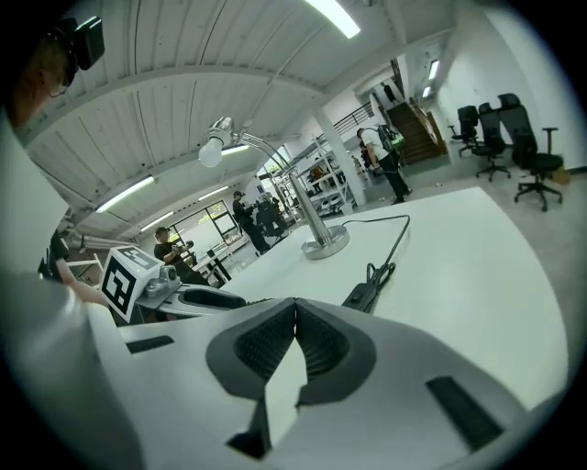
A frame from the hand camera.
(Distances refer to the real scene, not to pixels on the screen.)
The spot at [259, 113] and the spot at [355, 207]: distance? 302.5 cm
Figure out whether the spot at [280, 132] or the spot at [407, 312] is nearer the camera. the spot at [407, 312]
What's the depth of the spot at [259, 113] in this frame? 233.4 cm
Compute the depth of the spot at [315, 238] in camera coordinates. 39.8 cm
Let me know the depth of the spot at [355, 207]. 313.2 cm
